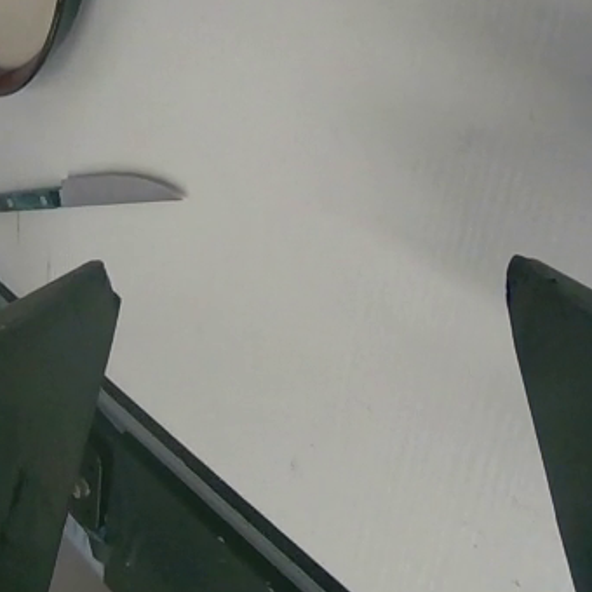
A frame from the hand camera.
Operator: Is a left pan the correct fix for the green marbled handle at x=30, y=199 being off-centre? Format: JSON
Robot: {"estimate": "yes"}
Operator: Moving the green marbled handle at x=30, y=199 the greatest distance sideways to touch a side border, which border, right or left, would it touch? Format: JSON
Robot: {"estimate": "right"}
Operator: To drop the knife at x=107, y=187 out of the shot soonest, which way should the camera pan, right or left? Format: JSON
Robot: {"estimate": "right"}
